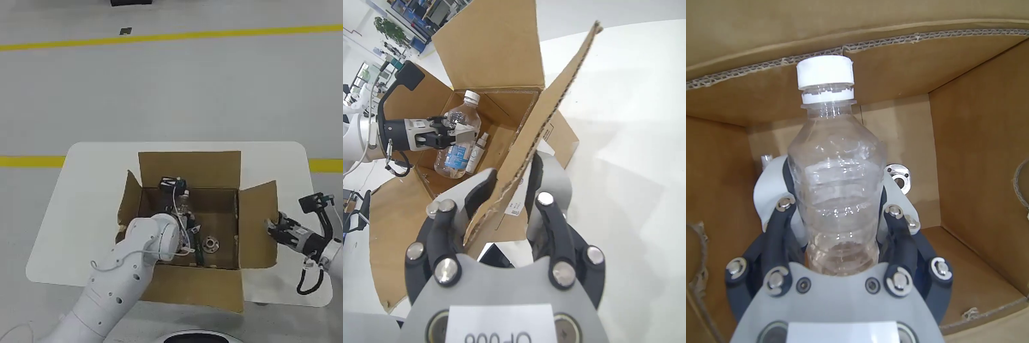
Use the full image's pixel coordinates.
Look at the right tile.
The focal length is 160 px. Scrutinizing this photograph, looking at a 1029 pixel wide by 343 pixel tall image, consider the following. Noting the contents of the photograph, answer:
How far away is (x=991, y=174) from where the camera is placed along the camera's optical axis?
0.607 ft

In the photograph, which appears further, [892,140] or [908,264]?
[892,140]

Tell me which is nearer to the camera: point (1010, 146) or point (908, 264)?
point (908, 264)

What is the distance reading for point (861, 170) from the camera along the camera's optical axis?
0.287ft

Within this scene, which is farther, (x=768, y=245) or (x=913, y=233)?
(x=913, y=233)

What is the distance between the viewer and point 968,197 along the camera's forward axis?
0.737 feet

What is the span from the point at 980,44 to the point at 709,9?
0.594 ft

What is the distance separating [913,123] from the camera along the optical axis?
0.267 metres

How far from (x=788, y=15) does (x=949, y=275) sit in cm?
14.8

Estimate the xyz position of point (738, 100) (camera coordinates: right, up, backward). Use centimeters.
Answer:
(-10.5, 6.4, -13.0)

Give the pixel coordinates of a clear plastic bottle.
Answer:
(836, 159)

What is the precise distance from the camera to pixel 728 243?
0.506 ft

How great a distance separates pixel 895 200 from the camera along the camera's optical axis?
107 millimetres

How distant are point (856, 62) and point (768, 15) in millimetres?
65

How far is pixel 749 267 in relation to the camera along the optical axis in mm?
63

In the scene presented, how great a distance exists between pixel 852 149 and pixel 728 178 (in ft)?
0.574

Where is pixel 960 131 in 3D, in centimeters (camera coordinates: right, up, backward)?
(13.2, 5.1, -21.7)

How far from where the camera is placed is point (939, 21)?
0.102m
